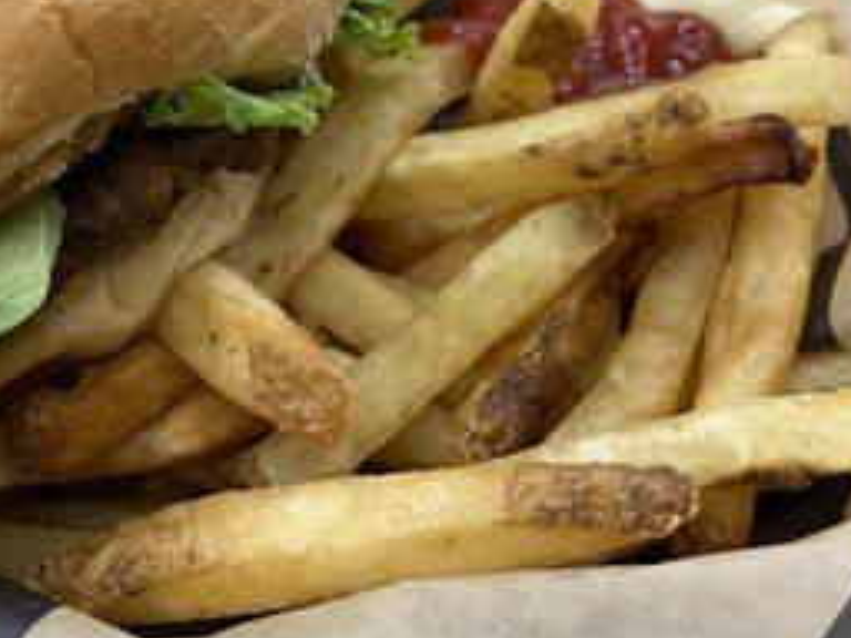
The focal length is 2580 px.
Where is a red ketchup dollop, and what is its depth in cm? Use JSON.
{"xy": [609, 44], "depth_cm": 38.7}
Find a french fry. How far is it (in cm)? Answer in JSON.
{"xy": [357, 539], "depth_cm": 29.4}
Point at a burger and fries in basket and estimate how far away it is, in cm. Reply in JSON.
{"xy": [161, 187], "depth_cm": 32.2}
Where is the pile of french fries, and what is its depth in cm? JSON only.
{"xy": [457, 320], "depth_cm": 32.7}
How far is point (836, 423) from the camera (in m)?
0.31
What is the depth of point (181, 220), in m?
0.33
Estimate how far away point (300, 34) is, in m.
0.33
